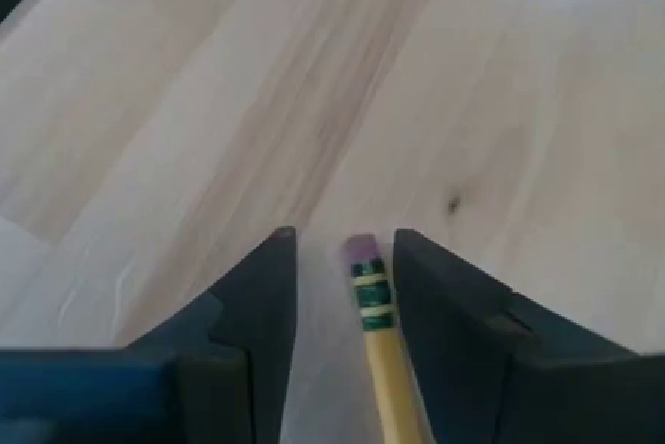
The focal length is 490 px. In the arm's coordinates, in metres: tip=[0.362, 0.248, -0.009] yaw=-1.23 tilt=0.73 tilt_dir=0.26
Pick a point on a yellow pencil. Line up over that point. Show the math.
Yellow pencil: at (378, 327)
Where the gripper would land: (350, 259)
Gap right in the picture ~ 0.005 m
Gap up in the picture ~ -0.015 m
Picture right, in the arm's axes = (cos(yaw), sin(yaw)) = (cos(-1.23), sin(-1.23)) = (0.334, -0.942)
Picture up, in the arm's axes = (-sin(yaw), cos(yaw)) = (0.942, 0.334)
Move = gap right * picture right + gap up * picture up = 0.005 * (0.334, -0.942) + (-0.015) * (0.942, 0.334) = (-0.012, -0.010) m
Goal = tip + move = (0.362, 0.248) + (-0.012, -0.010) = (0.350, 0.238) m
Length of the move = sqrt((-0.012)**2 + (-0.010)**2) = 0.016 m
Lined up already (within 0.02 m)? 0.016 < 0.02, so yes
